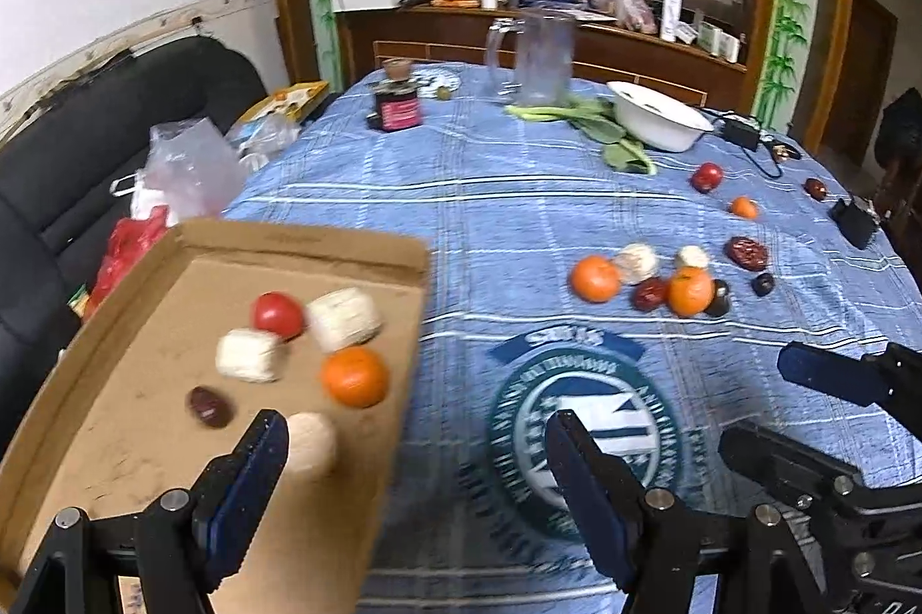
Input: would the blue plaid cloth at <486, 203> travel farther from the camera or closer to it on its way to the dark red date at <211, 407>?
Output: closer
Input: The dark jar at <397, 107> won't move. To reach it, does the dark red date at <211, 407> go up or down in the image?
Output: up
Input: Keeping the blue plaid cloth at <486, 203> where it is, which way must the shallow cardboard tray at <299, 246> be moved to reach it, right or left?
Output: right
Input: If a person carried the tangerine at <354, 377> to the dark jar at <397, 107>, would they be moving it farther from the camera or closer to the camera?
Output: farther
